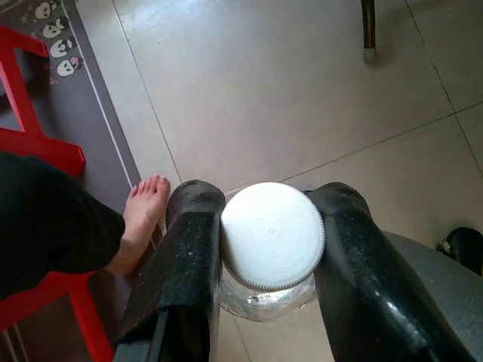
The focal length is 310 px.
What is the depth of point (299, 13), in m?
0.650
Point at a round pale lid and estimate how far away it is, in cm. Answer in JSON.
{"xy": [272, 225], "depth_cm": 7.8}
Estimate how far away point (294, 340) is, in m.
0.633
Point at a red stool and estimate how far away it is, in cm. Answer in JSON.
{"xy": [19, 305], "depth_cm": 48.9}
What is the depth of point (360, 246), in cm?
6.3
